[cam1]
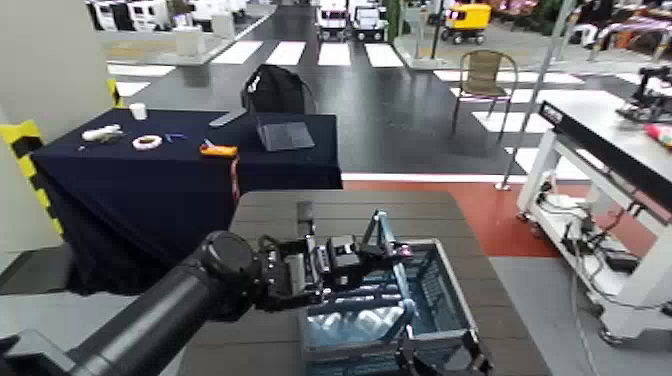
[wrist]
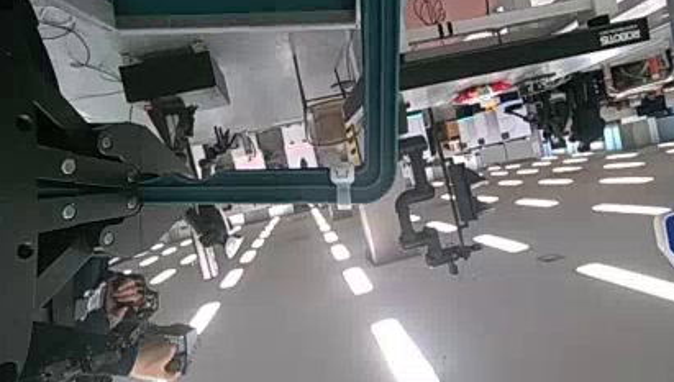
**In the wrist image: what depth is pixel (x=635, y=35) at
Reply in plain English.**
That's 1.41 m.

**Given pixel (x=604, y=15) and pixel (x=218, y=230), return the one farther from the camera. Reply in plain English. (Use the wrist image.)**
Pixel (x=218, y=230) is farther.

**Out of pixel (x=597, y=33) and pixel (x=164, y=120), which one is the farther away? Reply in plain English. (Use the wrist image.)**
Pixel (x=164, y=120) is the more distant one.

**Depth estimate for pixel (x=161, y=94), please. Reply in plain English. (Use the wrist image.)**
Its depth is about 2.31 m.

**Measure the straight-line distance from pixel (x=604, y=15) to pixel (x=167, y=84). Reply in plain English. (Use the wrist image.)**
My estimate is 2.36 m.

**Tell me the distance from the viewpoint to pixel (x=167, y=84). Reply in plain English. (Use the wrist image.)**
Approximately 2.31 m.

